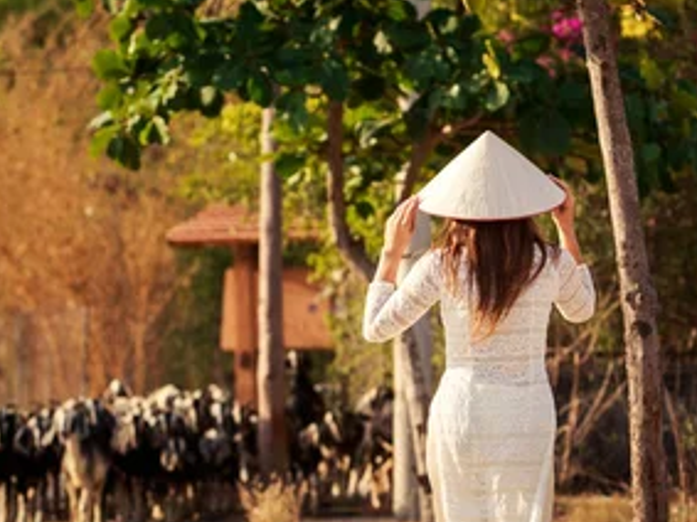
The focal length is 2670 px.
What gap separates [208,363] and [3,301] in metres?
3.27

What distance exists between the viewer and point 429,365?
21.7m

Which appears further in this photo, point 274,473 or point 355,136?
point 274,473

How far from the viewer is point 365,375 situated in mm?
28395

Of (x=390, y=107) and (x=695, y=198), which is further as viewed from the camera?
(x=695, y=198)

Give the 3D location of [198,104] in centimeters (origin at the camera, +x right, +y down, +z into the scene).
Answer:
(-87, -91, 1545)

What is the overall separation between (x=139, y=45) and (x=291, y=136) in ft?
7.90

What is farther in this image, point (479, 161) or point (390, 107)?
point (390, 107)

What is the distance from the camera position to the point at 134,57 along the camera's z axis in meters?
15.8

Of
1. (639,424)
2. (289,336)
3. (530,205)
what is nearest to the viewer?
(530,205)

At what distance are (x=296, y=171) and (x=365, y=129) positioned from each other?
2.87 feet

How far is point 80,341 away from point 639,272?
2765cm

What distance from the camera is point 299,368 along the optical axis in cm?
2708

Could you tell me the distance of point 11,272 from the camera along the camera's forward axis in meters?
39.3

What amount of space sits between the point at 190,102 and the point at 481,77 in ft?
5.75

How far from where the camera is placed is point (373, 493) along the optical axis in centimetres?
2429

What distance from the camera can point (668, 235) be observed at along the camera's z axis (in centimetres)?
2264

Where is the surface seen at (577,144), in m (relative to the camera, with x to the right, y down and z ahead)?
(1.45, -0.74, 17.07)

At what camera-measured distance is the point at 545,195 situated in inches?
367

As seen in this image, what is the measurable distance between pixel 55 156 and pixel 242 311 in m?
8.11

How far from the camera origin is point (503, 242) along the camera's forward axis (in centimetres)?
931

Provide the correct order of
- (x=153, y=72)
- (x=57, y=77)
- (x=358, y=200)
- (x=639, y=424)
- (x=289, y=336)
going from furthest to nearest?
(x=57, y=77)
(x=289, y=336)
(x=358, y=200)
(x=153, y=72)
(x=639, y=424)

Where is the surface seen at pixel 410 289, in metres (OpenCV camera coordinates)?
(0.22, 0.10, 9.36)
